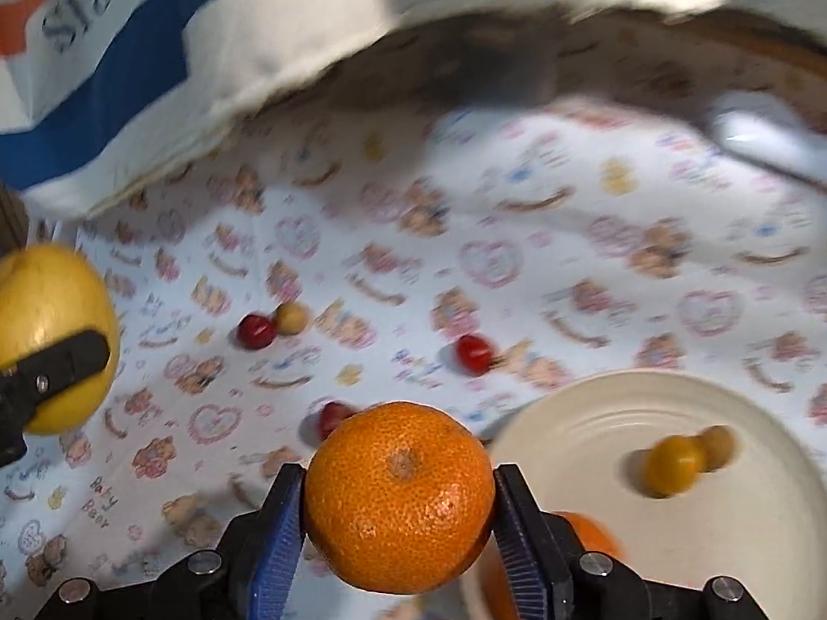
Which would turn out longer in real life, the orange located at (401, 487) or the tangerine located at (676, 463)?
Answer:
orange
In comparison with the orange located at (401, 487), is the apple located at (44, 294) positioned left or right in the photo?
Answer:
left
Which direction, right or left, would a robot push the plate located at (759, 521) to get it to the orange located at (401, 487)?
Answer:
left
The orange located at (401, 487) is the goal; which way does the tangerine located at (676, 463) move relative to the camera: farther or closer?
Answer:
closer
